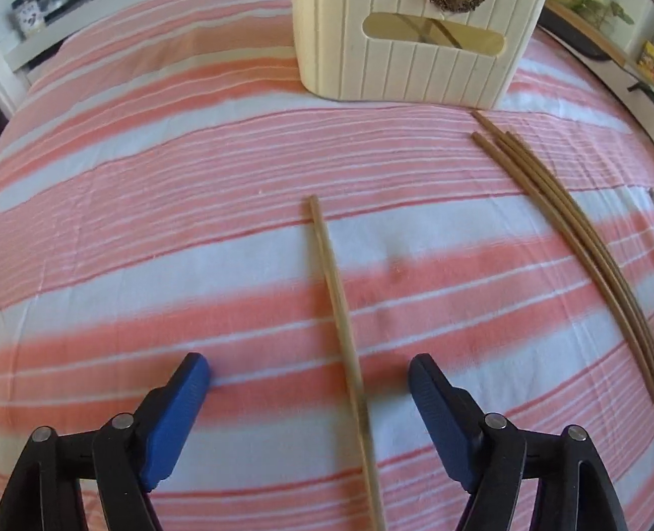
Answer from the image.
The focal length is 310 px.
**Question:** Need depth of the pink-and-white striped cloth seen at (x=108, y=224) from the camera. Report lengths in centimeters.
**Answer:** 13.8 cm

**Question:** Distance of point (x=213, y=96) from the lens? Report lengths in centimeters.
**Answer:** 18.2 cm

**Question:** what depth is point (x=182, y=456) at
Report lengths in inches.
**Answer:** 3.8 in

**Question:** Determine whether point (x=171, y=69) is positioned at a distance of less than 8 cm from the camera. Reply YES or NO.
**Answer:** NO

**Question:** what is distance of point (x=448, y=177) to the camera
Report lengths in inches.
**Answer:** 6.3 in

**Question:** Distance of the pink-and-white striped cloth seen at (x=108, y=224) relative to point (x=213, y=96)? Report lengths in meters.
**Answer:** 0.112 m

